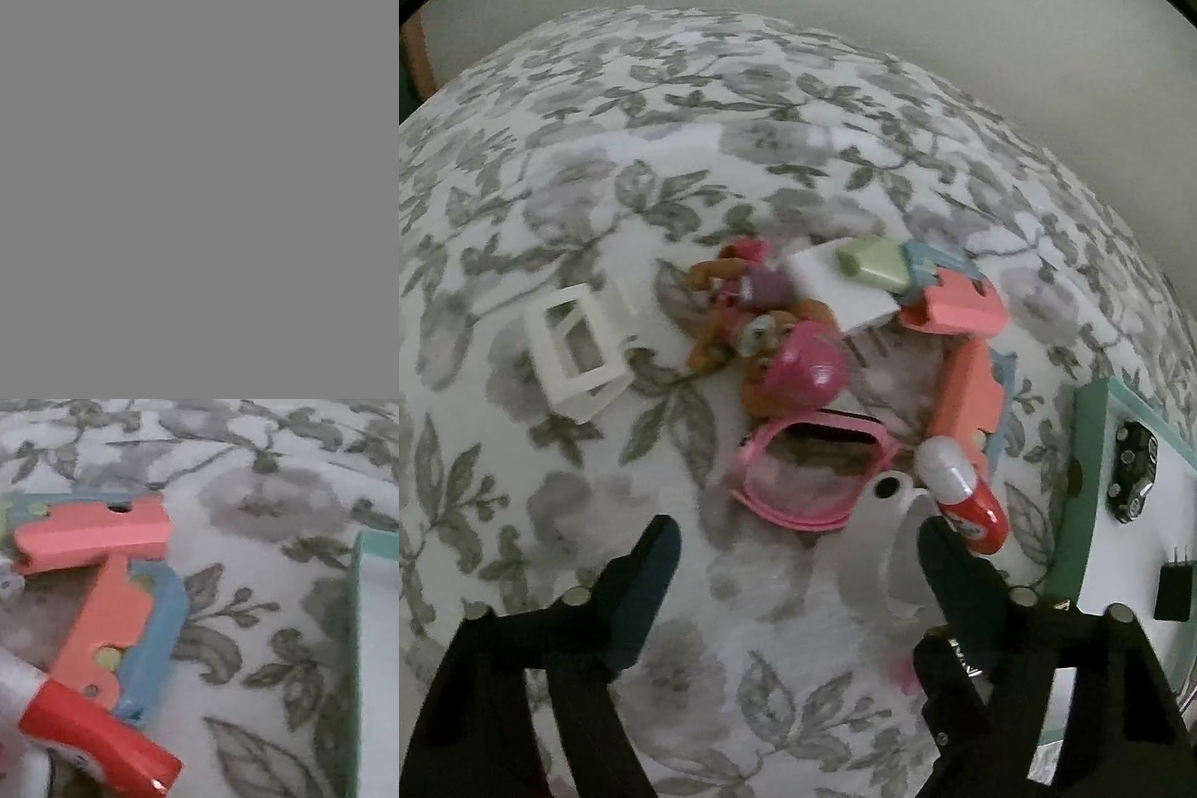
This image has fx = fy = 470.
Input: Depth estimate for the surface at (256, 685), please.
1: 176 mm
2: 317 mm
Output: 1
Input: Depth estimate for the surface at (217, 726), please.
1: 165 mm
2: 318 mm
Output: 1
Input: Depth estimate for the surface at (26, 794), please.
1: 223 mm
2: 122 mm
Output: 2
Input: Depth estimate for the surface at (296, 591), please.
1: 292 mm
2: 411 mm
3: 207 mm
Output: 3
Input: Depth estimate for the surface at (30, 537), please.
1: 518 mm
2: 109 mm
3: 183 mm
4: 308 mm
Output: 3
